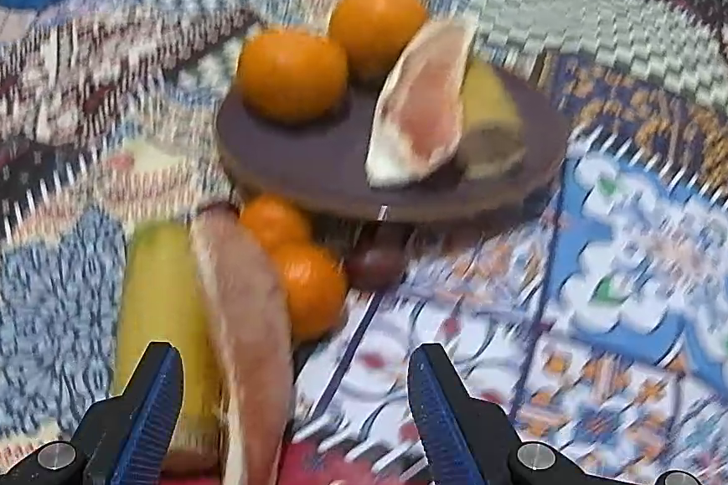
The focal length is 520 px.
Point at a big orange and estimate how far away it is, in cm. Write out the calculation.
Location: (290, 74)
Edge pixels: (237, 66), (346, 88)
Apparent size = √((346 - 237)² + (88 - 66)²) = 111 px
Physical size ≈ 6.2 cm
Distance from the camera = focal length × physical size / apparent size = 520 × 6.2 / 111 = 29.0 cm
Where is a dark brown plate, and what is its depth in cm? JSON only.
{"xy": [308, 165], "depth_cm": 26.5}
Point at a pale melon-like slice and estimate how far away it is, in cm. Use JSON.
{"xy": [415, 123], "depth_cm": 23.9}
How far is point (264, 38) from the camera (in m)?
0.280
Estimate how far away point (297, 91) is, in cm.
27.1
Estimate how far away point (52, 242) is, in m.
0.245
